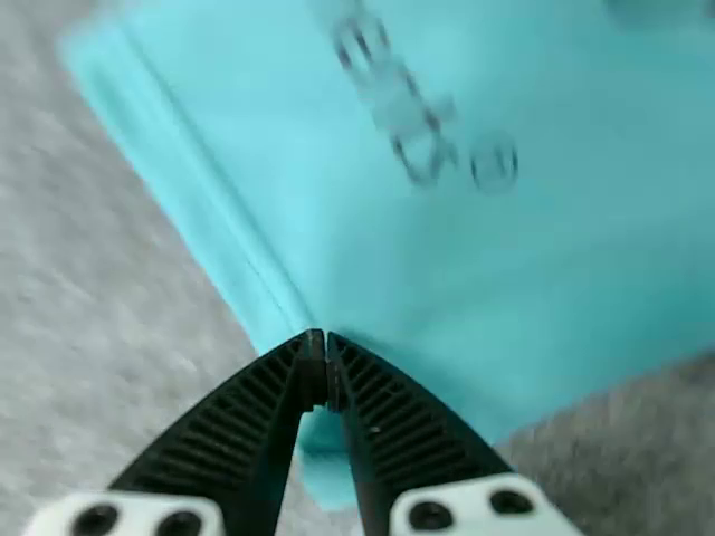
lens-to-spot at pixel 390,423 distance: 9.4 cm
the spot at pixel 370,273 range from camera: 13.7 cm
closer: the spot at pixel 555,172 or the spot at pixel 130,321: the spot at pixel 555,172
